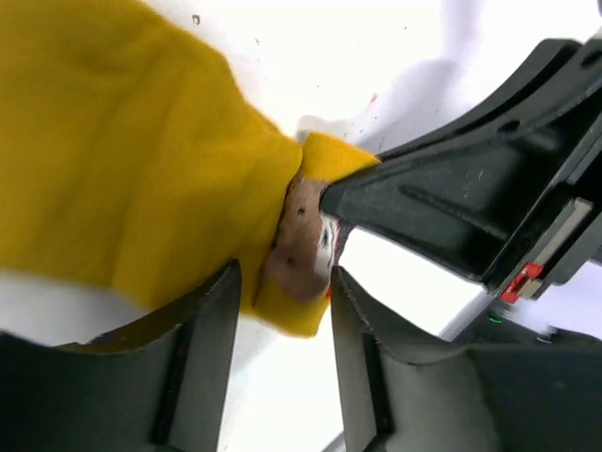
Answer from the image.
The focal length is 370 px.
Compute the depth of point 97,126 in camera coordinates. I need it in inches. Close to 4.1 in.
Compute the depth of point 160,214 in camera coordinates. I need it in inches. Close to 4.9 in.
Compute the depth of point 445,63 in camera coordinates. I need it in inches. Close to 9.1 in.
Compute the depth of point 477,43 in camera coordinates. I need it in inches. Close to 10.0 in.
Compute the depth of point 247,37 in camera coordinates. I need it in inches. Close to 5.3 in.
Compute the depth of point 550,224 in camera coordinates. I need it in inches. Close to 5.5 in.
